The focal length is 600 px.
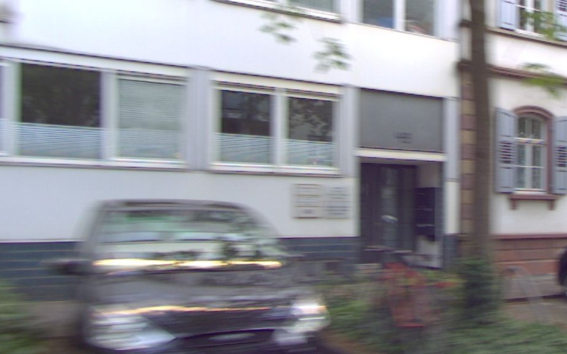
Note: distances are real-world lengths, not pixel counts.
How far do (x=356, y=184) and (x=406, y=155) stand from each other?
1327 millimetres

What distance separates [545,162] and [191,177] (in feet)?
26.6

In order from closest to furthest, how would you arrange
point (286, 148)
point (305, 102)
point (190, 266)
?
point (190, 266), point (286, 148), point (305, 102)

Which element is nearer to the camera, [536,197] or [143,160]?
[143,160]

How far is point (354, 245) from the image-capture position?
38.4 feet

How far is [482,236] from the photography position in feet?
18.8

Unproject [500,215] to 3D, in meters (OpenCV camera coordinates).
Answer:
(4.84, 0.82, 12.79)

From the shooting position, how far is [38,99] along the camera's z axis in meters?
14.5

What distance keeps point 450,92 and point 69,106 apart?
27.8 feet

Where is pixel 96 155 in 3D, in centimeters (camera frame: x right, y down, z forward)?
(-287, -31, 1032)

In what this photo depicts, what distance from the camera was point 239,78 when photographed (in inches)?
436

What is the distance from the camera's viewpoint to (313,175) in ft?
37.4

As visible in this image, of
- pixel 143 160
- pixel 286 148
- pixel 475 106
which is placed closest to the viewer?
pixel 475 106

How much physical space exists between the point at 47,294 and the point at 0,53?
3.49 m

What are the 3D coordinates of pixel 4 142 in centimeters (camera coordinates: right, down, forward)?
(-399, -46, 989)

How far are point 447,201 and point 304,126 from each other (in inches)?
140

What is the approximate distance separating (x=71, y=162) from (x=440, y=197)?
22.7 feet

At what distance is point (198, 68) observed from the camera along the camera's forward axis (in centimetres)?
1081

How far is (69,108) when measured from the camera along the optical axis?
14.7m

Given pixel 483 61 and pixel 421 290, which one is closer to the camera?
pixel 421 290

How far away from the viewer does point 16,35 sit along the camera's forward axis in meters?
9.98

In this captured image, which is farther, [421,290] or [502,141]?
[502,141]

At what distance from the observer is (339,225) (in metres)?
11.5
